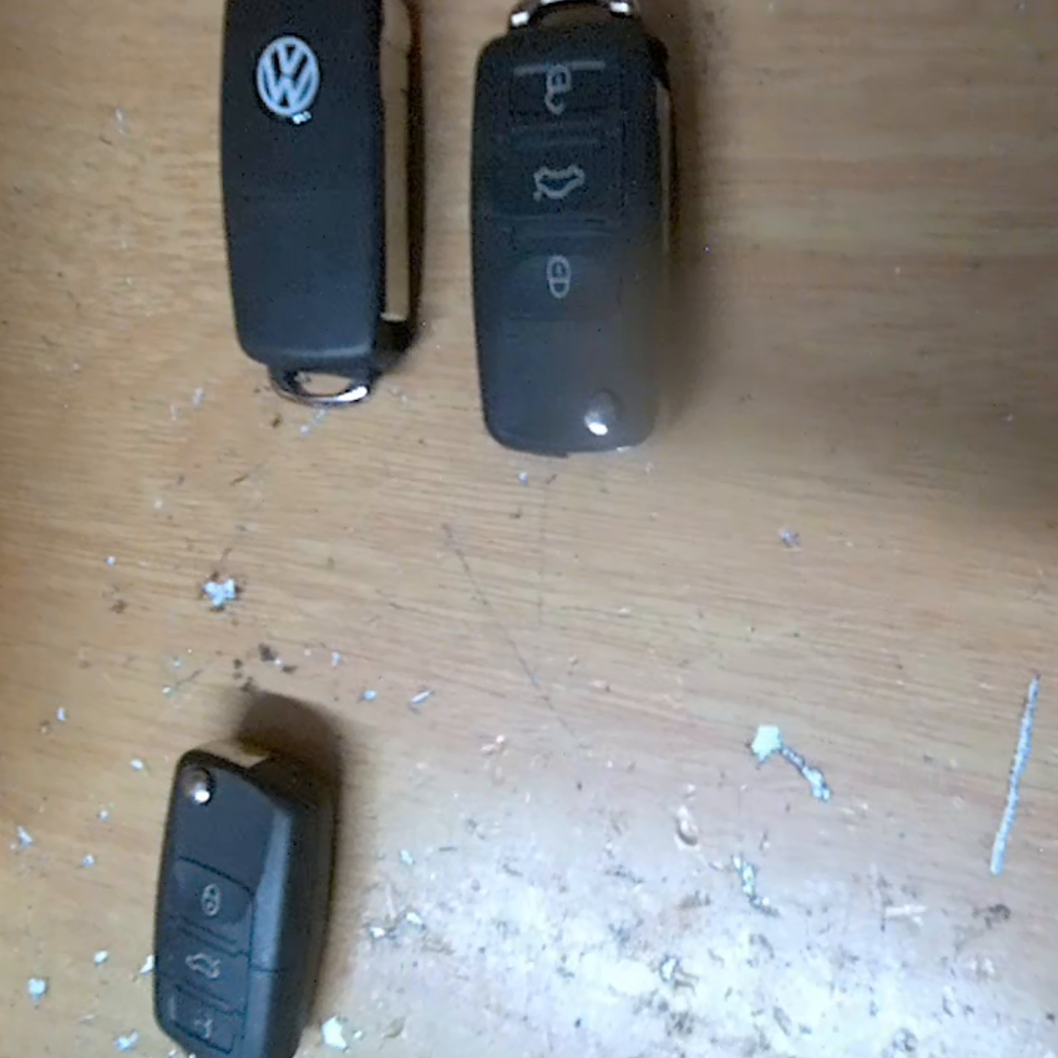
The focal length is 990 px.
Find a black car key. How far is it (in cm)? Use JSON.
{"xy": [576, 71], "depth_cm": 15.3}
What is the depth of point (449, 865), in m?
0.20
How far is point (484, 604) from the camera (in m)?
0.19
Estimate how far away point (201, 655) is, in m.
0.21
